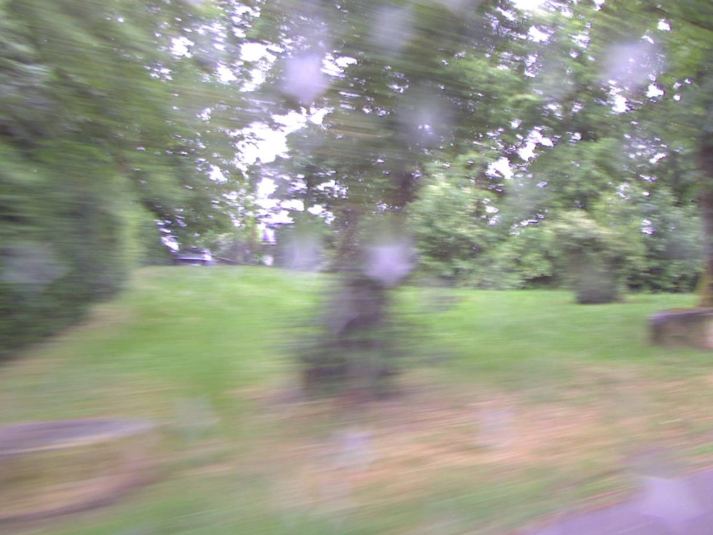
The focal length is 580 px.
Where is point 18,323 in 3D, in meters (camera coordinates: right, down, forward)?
(-4.03, 0.64, 7.18)

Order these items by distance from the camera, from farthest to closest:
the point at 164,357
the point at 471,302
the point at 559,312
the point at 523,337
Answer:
1. the point at 471,302
2. the point at 559,312
3. the point at 523,337
4. the point at 164,357

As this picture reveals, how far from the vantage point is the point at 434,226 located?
17.1m

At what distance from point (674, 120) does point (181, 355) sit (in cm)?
849

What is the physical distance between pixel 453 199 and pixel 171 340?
37.7ft

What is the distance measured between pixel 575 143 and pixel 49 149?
589 inches

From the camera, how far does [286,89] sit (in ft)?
12.3

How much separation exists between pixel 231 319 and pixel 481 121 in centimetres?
661

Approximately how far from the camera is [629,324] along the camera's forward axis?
27.7 feet

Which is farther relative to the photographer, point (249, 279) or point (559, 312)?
point (249, 279)

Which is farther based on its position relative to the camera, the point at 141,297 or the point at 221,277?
the point at 221,277

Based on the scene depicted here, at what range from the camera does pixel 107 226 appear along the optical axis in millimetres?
11680

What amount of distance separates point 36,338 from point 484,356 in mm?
6287

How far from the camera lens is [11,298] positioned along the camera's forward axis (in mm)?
6946

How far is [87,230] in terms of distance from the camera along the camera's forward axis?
10.8m

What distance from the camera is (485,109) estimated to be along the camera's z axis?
14.1 ft

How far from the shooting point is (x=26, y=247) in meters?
7.76

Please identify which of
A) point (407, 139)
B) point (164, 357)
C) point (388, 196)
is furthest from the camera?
point (164, 357)

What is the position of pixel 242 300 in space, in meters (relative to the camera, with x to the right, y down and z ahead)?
(-2.30, 0.65, 11.89)

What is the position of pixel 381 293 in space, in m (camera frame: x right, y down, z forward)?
(0.22, 0.21, 4.85)

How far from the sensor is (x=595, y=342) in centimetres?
727

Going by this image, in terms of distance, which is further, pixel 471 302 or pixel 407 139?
pixel 471 302

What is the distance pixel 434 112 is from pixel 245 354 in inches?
161
